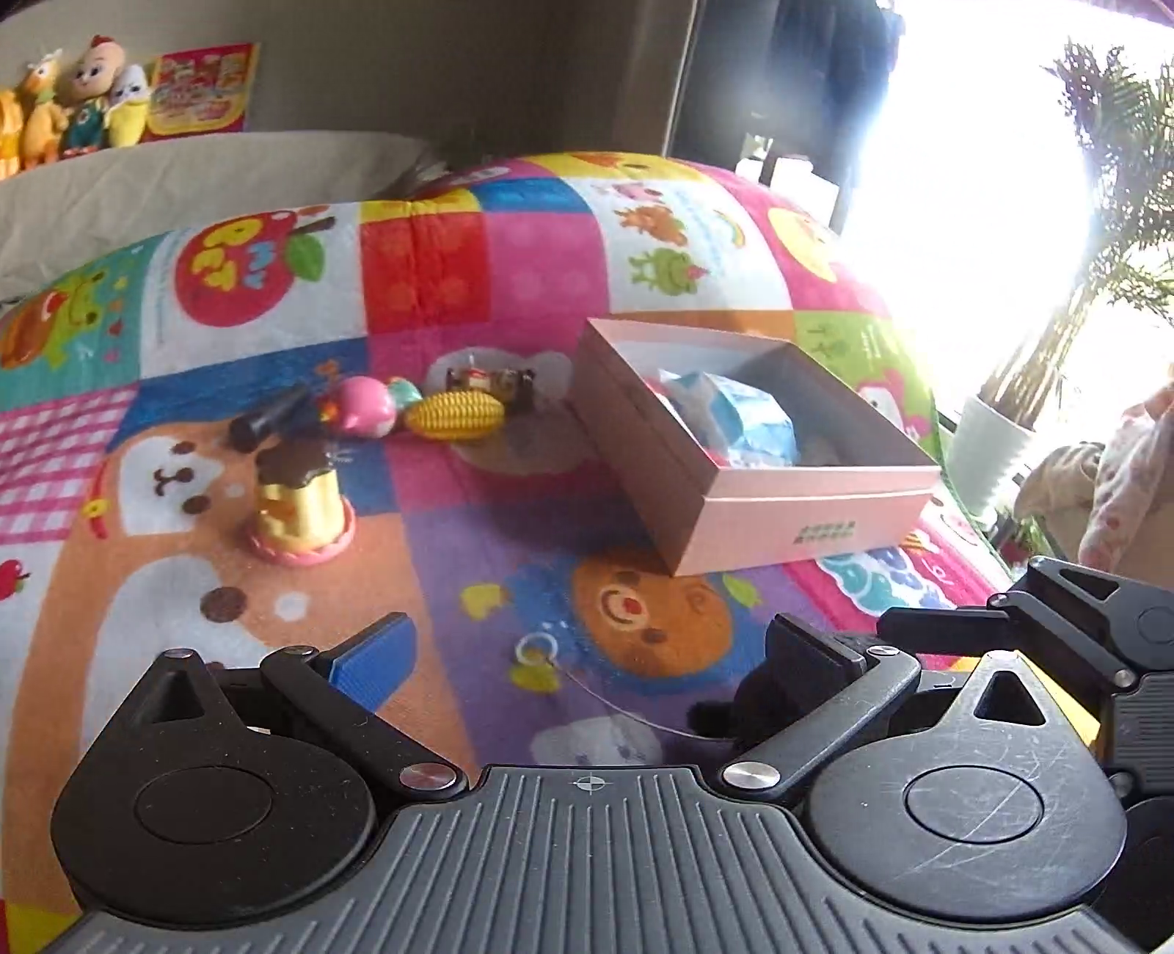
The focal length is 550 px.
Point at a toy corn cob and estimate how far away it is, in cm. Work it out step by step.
Position in the image: (454, 415)
Edge pixels: (405, 415), (504, 415)
Span in the image = 504 - 405 = 99 px
Physical span ~ 6.4 cm
Depth = focal length * physical span / span in the image = 550 * 6.4 / 99 = 35.6 cm
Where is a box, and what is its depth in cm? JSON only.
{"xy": [711, 518], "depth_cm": 26.3}
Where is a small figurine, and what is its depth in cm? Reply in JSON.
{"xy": [303, 525], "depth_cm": 22.5}
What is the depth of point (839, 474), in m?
0.277
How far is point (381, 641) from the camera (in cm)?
11.0
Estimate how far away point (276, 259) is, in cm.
35.6
